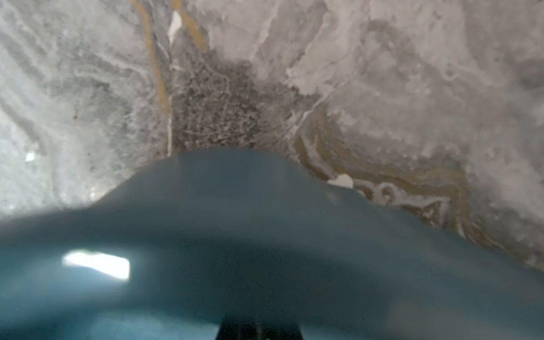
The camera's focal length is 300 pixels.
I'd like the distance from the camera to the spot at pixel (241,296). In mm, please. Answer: approx. 88 millimeters
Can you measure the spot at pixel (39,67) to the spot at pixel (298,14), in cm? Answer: approx. 7.1 centimeters
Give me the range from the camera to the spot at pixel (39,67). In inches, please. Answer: approx. 3.0 inches
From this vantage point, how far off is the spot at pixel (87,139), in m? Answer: approx. 0.083 meters
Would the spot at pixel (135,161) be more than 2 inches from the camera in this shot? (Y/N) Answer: Y
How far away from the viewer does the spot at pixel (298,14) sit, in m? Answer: approx. 0.077 meters
